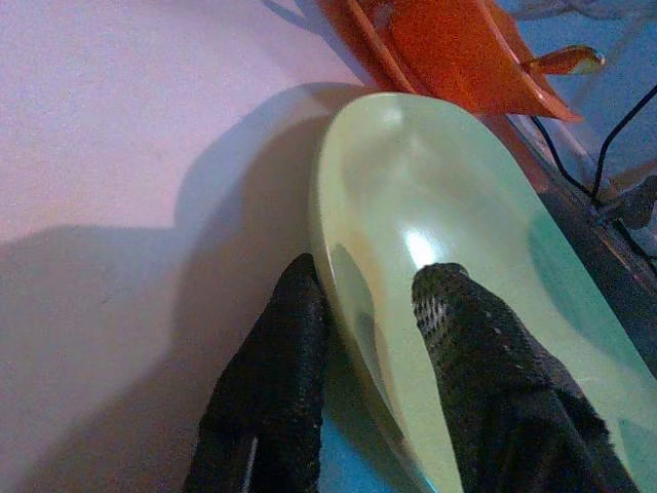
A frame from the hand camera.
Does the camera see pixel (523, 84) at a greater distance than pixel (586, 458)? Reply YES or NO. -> YES.
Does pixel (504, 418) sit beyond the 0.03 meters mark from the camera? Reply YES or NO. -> YES.
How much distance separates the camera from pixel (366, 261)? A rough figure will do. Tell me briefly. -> About 0.13 meters.
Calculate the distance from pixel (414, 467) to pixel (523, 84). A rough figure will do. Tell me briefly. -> They're about 0.23 meters apart.
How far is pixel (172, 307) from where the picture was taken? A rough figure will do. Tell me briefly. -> I'd estimate 0.09 meters.
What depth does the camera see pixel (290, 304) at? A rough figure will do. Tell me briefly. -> 0.08 meters from the camera.
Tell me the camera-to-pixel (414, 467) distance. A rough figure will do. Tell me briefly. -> Around 0.08 meters.
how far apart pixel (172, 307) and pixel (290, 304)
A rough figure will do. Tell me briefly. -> Looks like 0.03 meters.
